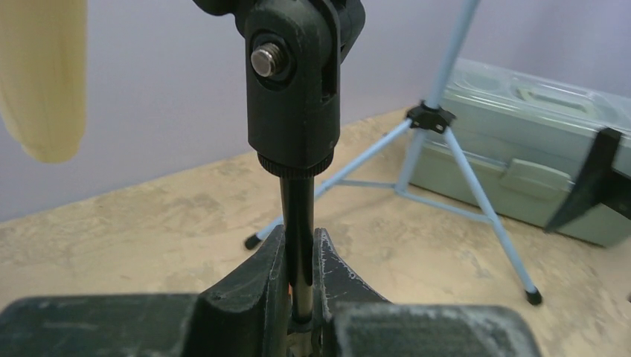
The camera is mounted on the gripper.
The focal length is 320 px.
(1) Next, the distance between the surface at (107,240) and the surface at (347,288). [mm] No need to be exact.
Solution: 524
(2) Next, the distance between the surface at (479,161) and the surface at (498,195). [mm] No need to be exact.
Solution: 86
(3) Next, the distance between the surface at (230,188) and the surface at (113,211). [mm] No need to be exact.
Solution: 192
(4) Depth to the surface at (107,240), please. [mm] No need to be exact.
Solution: 482
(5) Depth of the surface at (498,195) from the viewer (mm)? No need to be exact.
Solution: 587
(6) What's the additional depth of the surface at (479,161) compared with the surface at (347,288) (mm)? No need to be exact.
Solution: 477
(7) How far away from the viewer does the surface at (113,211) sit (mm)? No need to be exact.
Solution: 525
